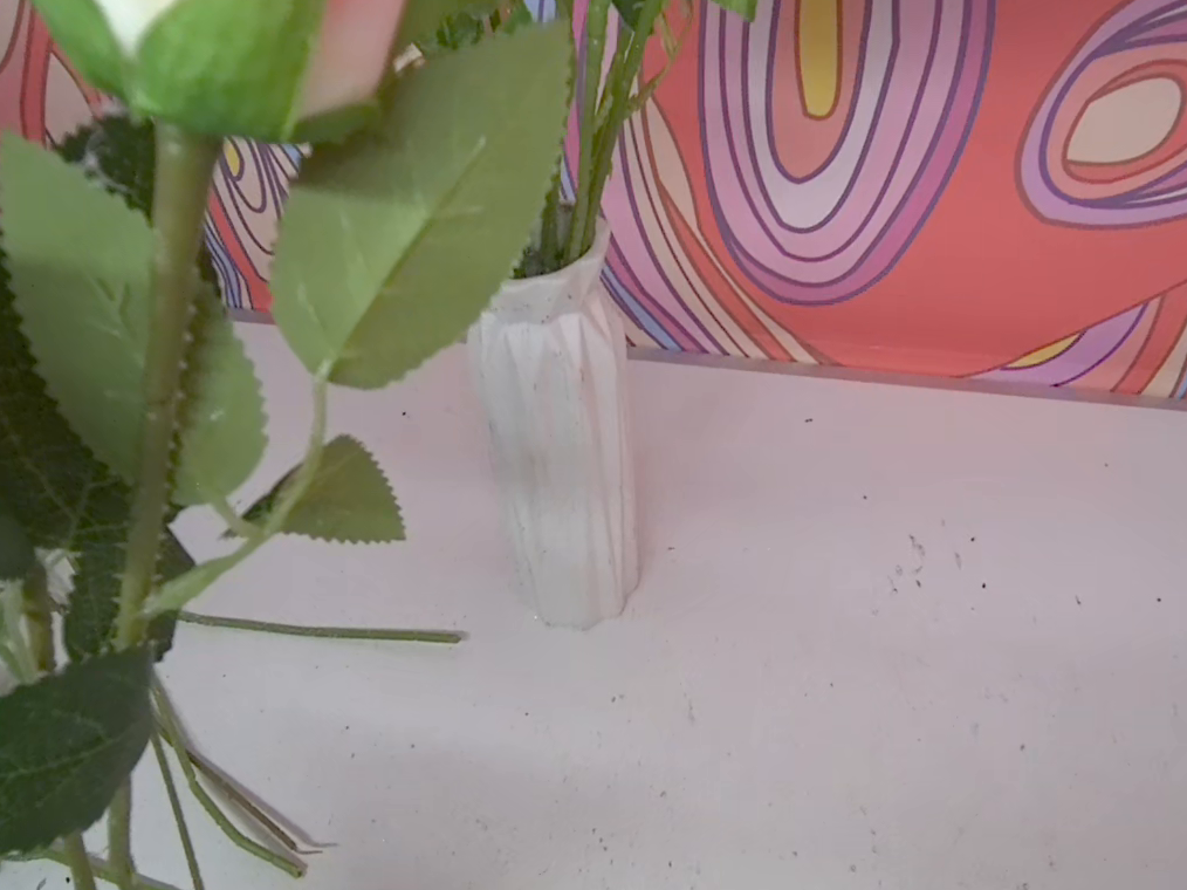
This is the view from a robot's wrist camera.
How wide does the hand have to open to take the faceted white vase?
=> Approximately 7.2 centimeters.
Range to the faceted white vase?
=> Around 37.0 centimeters.
